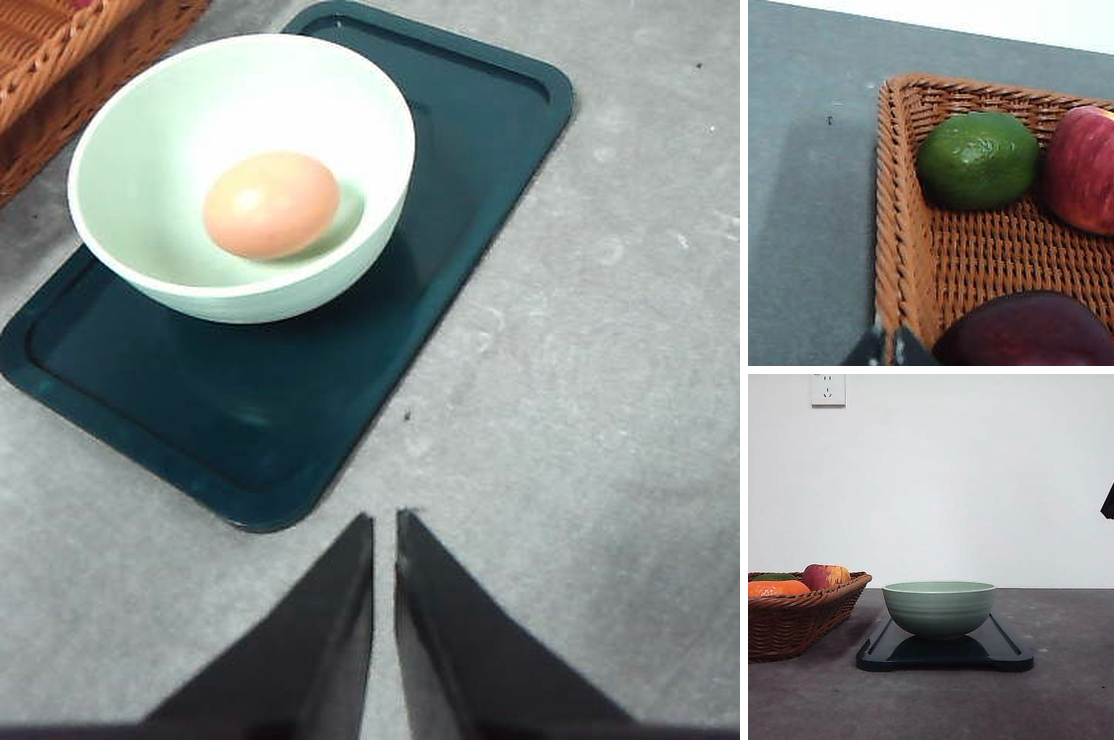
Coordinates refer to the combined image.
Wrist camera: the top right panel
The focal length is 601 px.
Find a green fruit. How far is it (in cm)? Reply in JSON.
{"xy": [979, 158], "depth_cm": 33.3}
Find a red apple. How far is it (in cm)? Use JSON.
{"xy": [1109, 170], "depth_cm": 32.7}
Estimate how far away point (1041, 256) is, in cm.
34.1
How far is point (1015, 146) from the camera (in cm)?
34.4
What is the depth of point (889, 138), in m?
0.316
